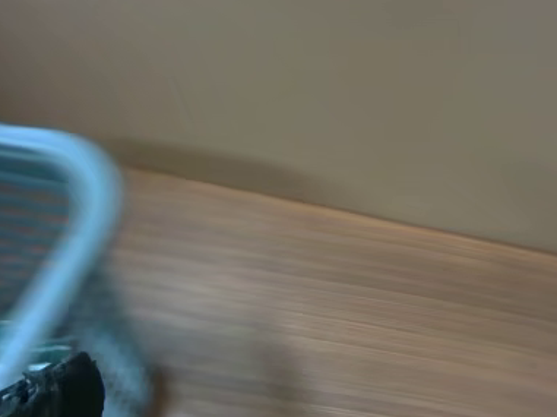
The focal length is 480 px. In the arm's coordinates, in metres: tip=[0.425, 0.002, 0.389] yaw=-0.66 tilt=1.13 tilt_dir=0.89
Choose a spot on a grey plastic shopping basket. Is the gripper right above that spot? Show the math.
Grey plastic shopping basket: pixel (3, 192)
Going straight down, the gripper lands: below the image
Gap right in the image ≈ -0.234 m
Gap up in the image ≈ 0.177 m
Image right, in the arm's axes = (cos(yaw), sin(yaw)) = (cos(-0.66), sin(-0.66)) = (0.790, -0.613)
Image up, in the arm's axes = (-sin(yaw), cos(yaw)) = (0.613, 0.790)
Move = gap right * image right + gap up * image up = -0.234 * (0.790, -0.613) + 0.177 * (0.613, 0.790) = (-0.076, 0.283) m
Goal = tip + move = (0.425, 0.002) + (-0.076, 0.283) = (0.349, 0.285) m
Length of the move = sqrt((-0.076)^2 + 0.283^2) = 0.293 m
Lined up (within 0.02 m)? 0.293 >= 0.02, so no
